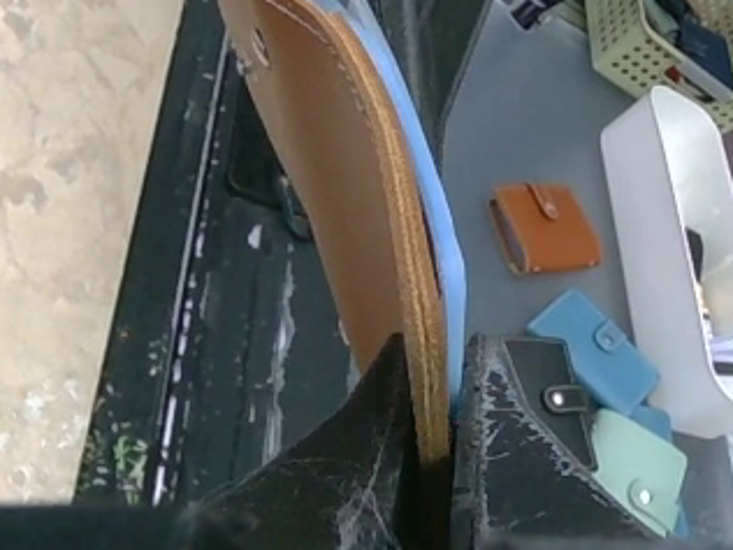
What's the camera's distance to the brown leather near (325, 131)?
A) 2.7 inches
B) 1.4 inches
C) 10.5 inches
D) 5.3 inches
D
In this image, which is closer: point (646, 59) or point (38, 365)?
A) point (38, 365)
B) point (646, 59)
A
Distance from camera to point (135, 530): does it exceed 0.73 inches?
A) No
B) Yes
B
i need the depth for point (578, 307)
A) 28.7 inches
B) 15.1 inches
A
